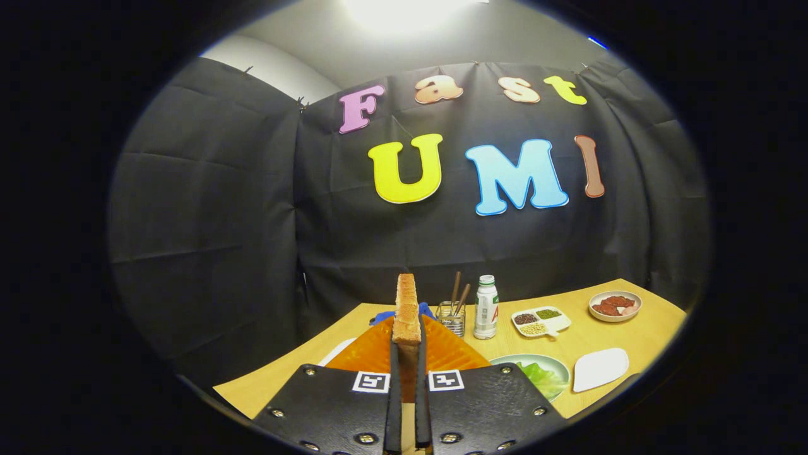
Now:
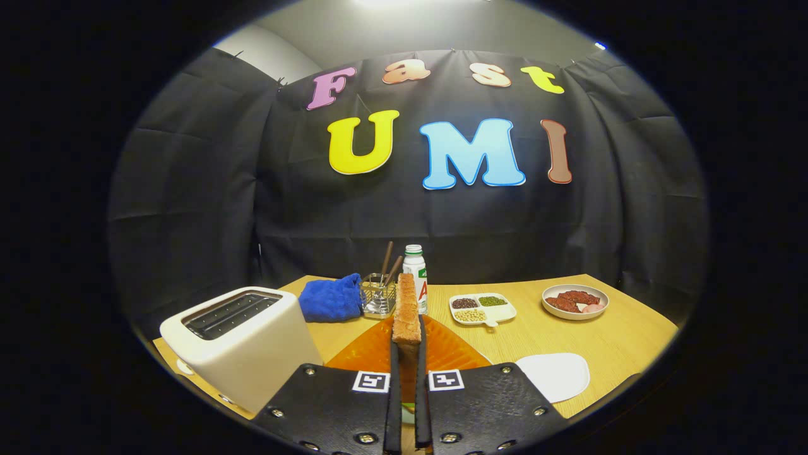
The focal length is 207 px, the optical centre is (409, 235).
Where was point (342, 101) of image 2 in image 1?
[377, 123]
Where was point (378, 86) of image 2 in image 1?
[412, 106]
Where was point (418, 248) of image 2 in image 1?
[491, 278]
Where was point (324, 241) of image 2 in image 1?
[379, 269]
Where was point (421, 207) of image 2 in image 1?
[476, 233]
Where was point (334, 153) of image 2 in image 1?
[381, 181]
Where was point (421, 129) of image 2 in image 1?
[467, 153]
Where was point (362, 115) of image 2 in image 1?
[403, 140]
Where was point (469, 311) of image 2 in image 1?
[531, 325]
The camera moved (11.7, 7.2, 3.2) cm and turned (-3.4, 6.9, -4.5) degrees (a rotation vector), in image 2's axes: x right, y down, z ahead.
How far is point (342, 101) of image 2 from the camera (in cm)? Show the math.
In image 1: (377, 123)
Lens distortion: too large to triangulate
Estimated depth: about 74.4 cm
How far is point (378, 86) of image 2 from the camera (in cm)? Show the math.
In image 1: (412, 106)
Lens distortion: too large to triangulate
Estimated depth: about 70.7 cm
